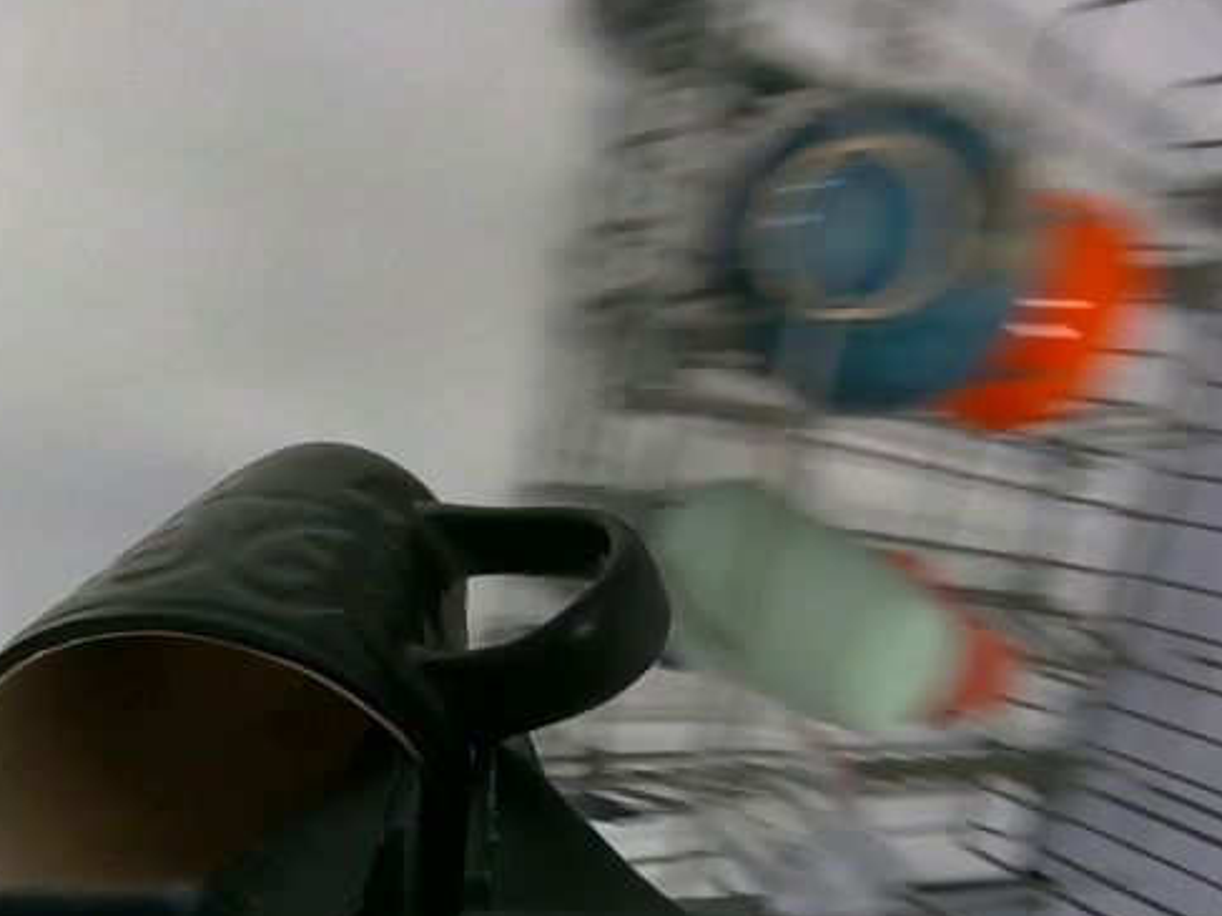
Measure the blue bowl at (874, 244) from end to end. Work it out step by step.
Actual span ≈ 10.8 cm
Edges: (831, 106), (929, 399)
Apparent span = √((929 − 831)² + (399 − 106)²) = 309 px
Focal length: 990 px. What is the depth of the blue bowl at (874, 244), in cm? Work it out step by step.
Depth = focal length × actual span / apparent span = 990 × 10.8 / 309 = 34.6 cm
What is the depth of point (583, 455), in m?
0.431
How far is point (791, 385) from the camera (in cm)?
38.1
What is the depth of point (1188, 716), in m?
0.654
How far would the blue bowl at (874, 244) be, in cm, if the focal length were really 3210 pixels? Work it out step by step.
Depth = focal length × actual span / apparent span = 3210 × 10.8 / 309 = 112.2 cm
